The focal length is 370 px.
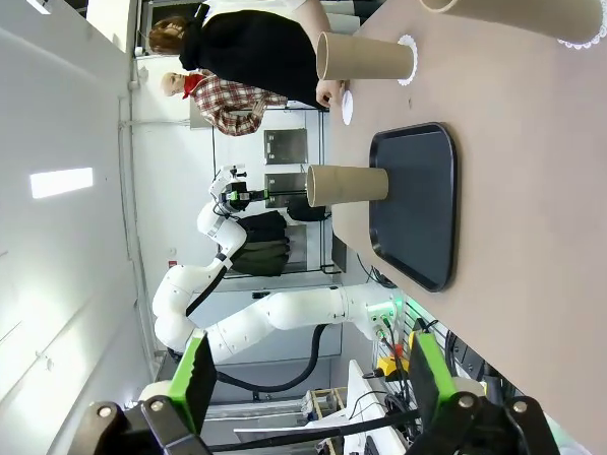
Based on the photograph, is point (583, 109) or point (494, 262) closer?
point (583, 109)

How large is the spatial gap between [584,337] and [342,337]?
4334mm

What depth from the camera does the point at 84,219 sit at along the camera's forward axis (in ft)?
9.686

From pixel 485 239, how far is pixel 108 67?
13.563 feet

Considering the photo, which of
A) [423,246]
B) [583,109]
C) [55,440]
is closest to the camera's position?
[583,109]

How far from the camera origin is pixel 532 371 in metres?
0.362

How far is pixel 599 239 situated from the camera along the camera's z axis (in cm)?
26.9

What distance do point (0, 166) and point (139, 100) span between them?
2664 mm

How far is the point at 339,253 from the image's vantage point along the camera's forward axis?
4454 mm

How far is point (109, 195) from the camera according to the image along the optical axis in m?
3.507

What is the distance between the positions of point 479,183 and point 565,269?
179 millimetres

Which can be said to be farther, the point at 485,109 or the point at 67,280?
the point at 67,280

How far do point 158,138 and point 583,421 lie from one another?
460.8 centimetres

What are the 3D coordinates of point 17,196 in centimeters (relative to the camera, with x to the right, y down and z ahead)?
(-190.1, -23.1, 195.7)

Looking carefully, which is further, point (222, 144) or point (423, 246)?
point (222, 144)

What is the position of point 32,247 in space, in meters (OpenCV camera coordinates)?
(-1.895, 0.119, 2.109)

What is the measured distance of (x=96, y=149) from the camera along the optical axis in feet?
10.477

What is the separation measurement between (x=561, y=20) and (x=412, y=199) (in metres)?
0.446

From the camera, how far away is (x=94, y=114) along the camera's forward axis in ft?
10.250

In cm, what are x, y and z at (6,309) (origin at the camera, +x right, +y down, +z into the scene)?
(-183.3, 48.7, 173.1)

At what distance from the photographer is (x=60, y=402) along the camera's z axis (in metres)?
2.135

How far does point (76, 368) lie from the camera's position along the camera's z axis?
8.175ft

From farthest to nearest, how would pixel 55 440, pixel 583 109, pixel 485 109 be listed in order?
pixel 55 440
pixel 485 109
pixel 583 109
